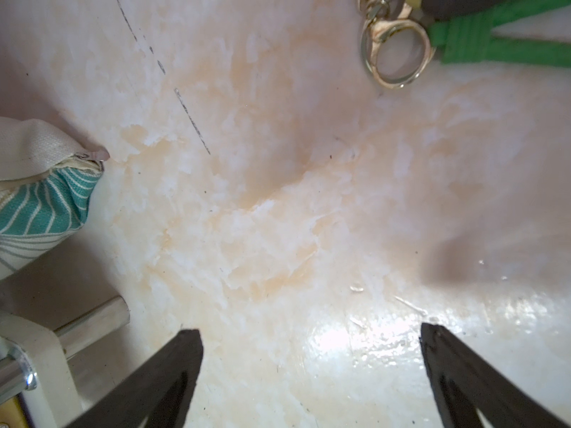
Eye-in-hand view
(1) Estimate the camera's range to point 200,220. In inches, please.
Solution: 6.8 inches.
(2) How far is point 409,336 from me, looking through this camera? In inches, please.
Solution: 4.7 inches.
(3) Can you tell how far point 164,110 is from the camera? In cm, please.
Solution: 16.4 centimeters.
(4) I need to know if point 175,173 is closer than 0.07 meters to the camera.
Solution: No.
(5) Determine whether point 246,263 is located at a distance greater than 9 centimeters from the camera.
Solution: Yes.
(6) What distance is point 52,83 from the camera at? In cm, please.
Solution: 21.4 centimeters.
